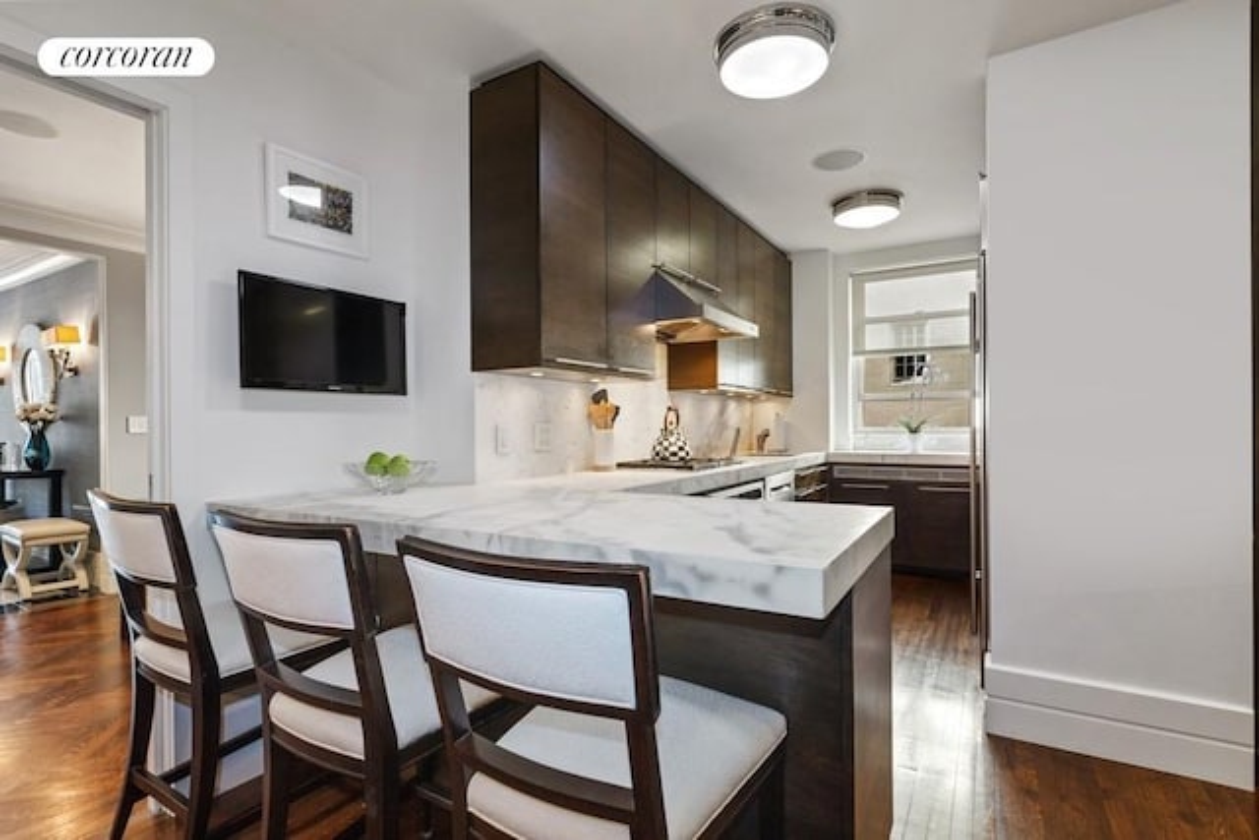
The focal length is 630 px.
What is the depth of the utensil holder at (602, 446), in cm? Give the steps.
Opposite edges: (603, 429), (604, 470)
Physical span ≈ 21.4 cm
Span in the image = sqrt((604 - 603)^2 + (470 - 429)^2) = 41 px
Depth = focal length * physical span / span in the image = 630 * 21.4 / 41 = 328.8 cm
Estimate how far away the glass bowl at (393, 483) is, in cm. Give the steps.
Opposite edges: (346, 472), (435, 470)
Physical span ≈ 30.6 cm
Span in the image = sqrt((435 - 346)^2 + (472 - 470)^2) = 89 px
Depth = focal length * physical span / span in the image = 630 * 30.6 / 89 = 216.6 cm
